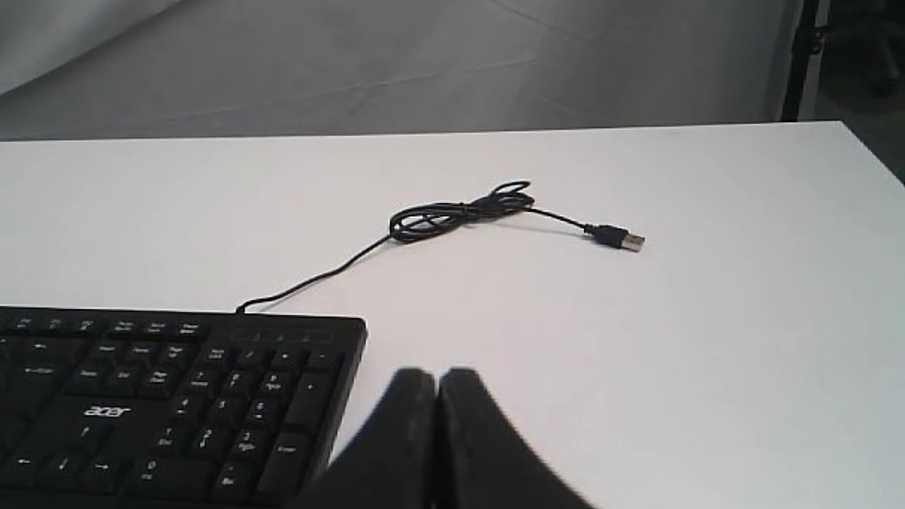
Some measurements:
In the gripper's forward direction, the gap from the tips to the keyboard @ [166, 426] measures 0.203 metres.
Aligning the TCP with the keyboard @ [166, 426] requires a shift to the left.
